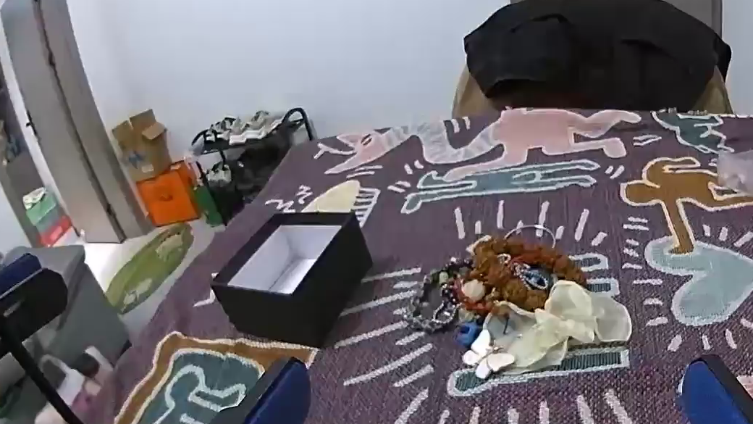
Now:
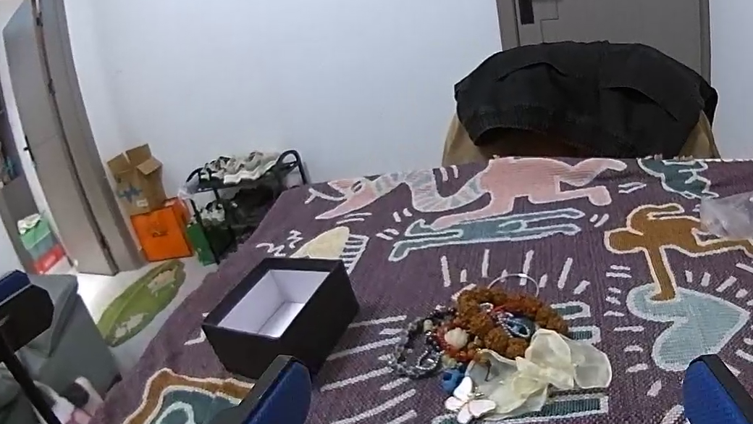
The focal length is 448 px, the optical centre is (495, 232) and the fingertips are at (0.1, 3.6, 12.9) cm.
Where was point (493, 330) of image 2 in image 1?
[511, 281]
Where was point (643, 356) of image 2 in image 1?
[663, 310]
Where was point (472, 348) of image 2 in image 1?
[490, 301]
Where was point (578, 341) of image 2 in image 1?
[598, 293]
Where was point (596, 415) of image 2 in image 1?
[617, 369]
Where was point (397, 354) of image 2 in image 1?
[413, 308]
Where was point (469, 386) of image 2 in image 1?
[487, 340]
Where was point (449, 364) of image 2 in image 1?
[466, 318]
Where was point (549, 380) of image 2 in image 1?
[569, 332]
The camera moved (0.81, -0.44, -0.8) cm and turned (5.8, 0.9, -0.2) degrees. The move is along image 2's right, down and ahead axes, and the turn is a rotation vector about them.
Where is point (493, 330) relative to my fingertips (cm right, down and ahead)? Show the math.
Match in image 1: (511, 281)
Lens distortion: small
Without the rotation = (511, 281) rotated by (-5.8, -0.9, 0.2) degrees = (504, 328)
Disparity in x = 504 - 493 = 11 px
Pixels from centre = 504 - 495 = 9 px
Depth = (focal length * move right - pixels from centre * move ahead) / disparity = (448 * 0.81 - 9 * (-0.8)) / 11 = (362.88 - (-7.2)) / 11 = 370.08 / 11 = 33.6 cm
Right of the camera ≈ -0.2 cm
Down from the camera ≈ 7.5 cm
Offset = (right, down, depth) - fingertips = (-0.2, 7.5, 33.6) - (0.1, 3.6, 12.9) = (-0.3, 3.9, 20.7) cm
If I closed now, would that point be between the fingertips? no
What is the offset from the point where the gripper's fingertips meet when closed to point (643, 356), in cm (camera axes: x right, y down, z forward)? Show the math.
Match in image 1: (663, 310)
Lens distortion: small
Without the rotation = (663, 310) rotated by (-5.8, -0.9, 0.2) degrees = (658, 358)
Disparity in x = 658 - 643 = 15 px
Pixels from centre = 658 - 495 = 163 px
Depth = (focal length * move right - pixels from centre * move ahead) / disparity = (448 * 0.81 - 163 * (-0.8)) / 15 = (362.88 - (-130.4)) / 15 = 493.28 / 15 = 32.9 cm
Right of the camera ≈ 11.6 cm
Down from the camera ≈ 9.8 cm
Offset = (right, down, depth) - fingertips = (11.6, 9.8, 32.9) - (0.1, 3.6, 12.9) = (11.5, 6.2, 20.0) cm
If I closed now, would that point be between the fingertips? no
